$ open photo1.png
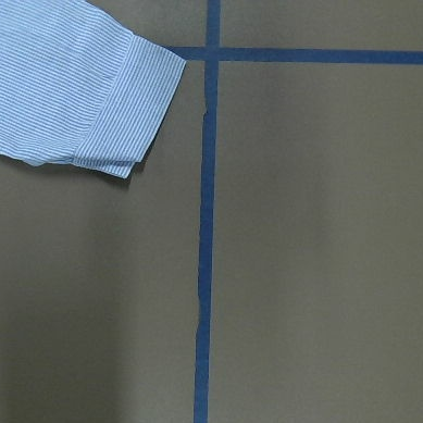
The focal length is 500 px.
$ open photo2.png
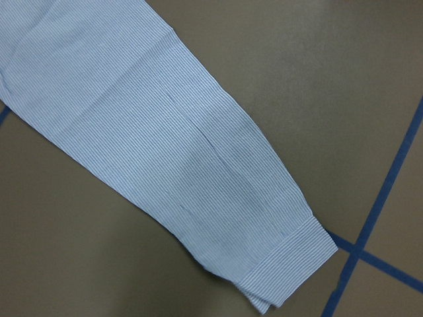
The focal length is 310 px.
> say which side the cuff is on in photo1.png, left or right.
left
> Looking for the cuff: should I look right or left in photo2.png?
right
